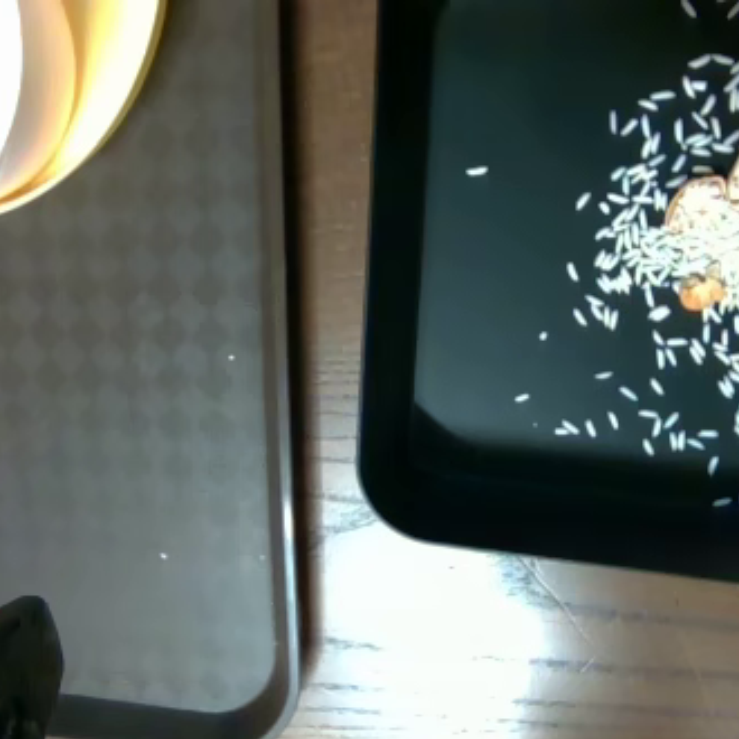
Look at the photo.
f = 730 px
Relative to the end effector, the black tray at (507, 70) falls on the right.
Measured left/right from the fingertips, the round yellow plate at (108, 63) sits 10 centimeters left.
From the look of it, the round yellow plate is 24 centimeters from the camera.
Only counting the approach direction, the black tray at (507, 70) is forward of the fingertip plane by 19 centimeters.
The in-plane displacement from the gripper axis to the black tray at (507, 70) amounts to 3 centimeters right and 7 centimeters up.
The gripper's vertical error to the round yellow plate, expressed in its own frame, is 7 centimeters up.
